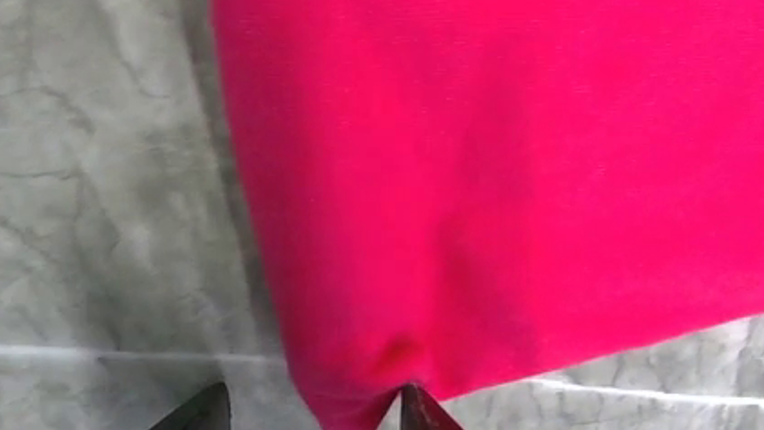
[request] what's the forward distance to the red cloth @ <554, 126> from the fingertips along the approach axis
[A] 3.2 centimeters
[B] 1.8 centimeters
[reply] [A]
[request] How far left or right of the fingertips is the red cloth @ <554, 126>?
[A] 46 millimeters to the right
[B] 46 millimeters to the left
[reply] [A]
